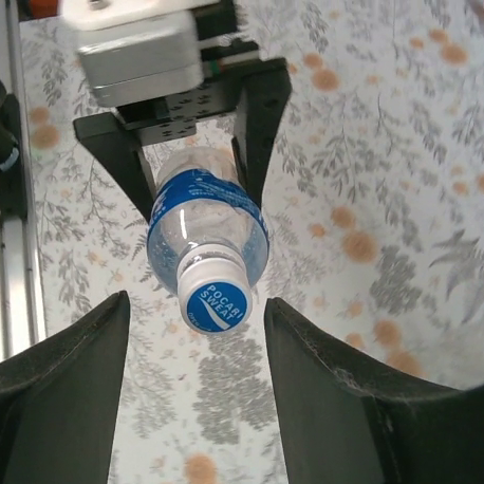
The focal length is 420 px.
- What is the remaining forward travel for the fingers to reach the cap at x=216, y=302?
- 0.009 m forward.
